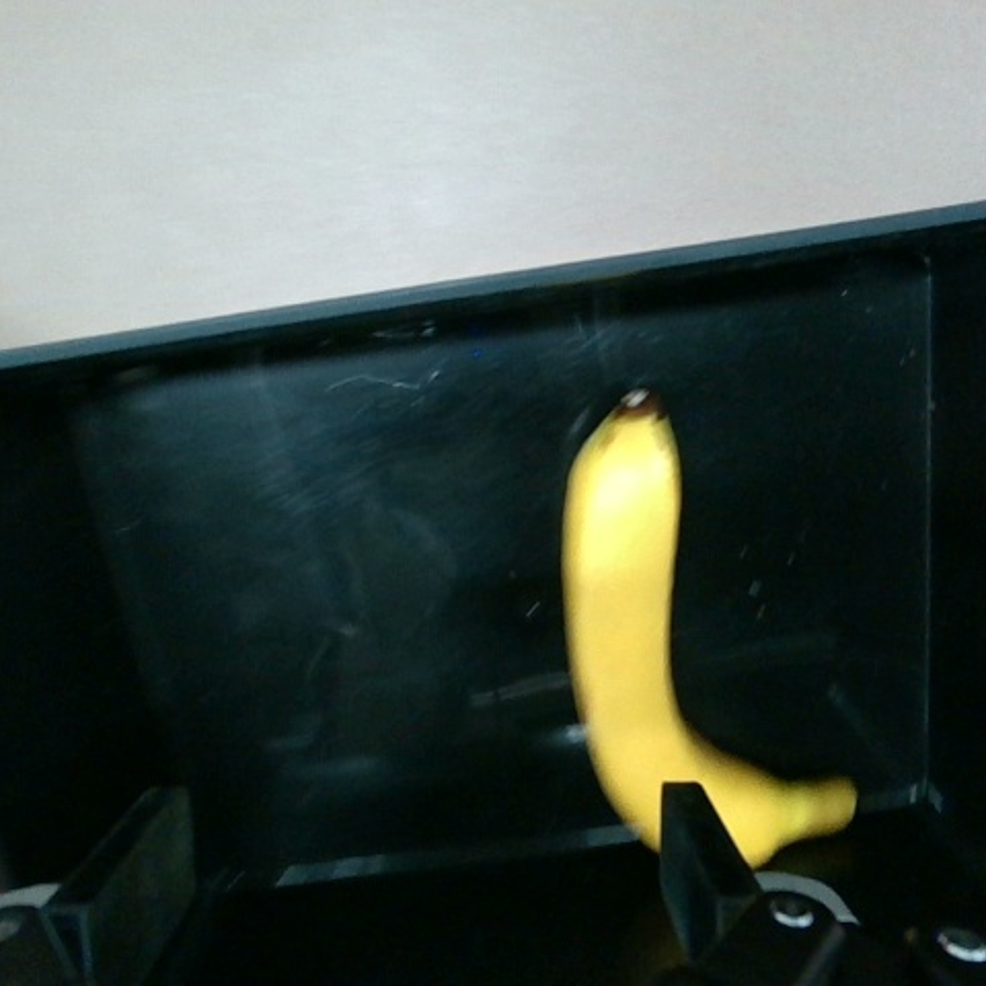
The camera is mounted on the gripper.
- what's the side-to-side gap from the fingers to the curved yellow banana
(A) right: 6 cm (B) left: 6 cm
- A
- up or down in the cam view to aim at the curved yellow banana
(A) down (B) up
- B
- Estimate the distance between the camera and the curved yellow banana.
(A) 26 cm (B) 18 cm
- A
